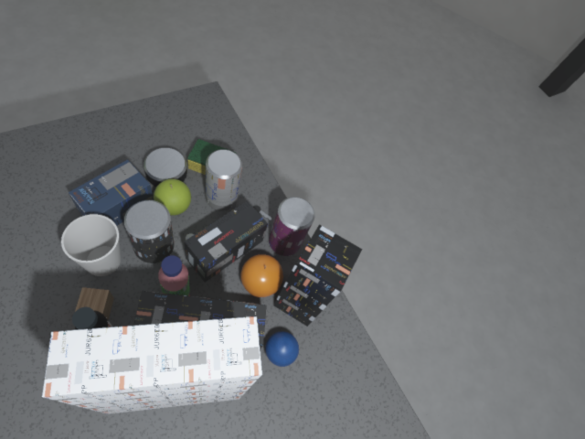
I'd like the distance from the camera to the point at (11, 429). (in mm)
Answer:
About 557 mm
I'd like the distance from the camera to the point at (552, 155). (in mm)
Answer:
About 2137 mm
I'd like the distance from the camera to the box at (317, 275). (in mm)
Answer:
About 549 mm
